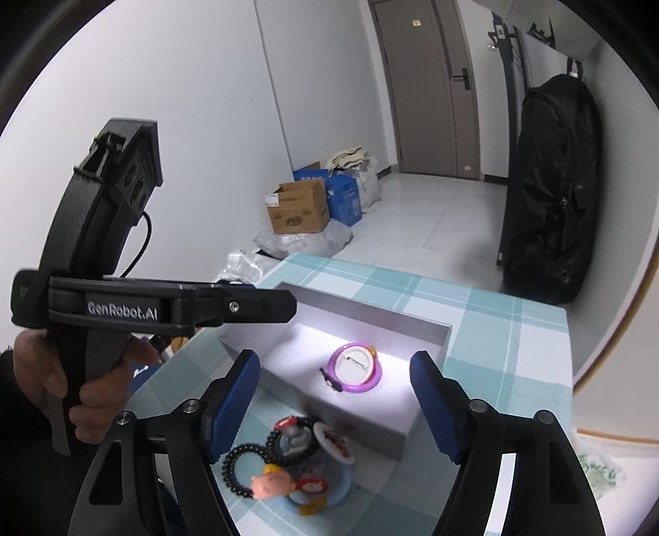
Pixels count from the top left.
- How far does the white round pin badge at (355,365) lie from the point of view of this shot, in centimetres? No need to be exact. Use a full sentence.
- The camera sees the white round pin badge at (355,365) at a depth of 23 centimetres.
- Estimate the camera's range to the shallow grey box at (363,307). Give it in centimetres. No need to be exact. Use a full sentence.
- In camera coordinates, the shallow grey box at (363,307) has a depth of 22 centimetres.
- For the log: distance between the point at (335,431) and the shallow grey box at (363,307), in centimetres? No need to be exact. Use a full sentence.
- Measured point to point, the point at (335,431) and the shallow grey box at (363,307) are 11 centimetres apart.
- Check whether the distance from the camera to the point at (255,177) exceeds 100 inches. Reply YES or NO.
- NO
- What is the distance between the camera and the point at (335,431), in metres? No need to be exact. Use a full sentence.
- The distance from the camera to the point at (335,431) is 0.18 metres.
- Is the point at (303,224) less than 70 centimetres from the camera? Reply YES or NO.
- NO
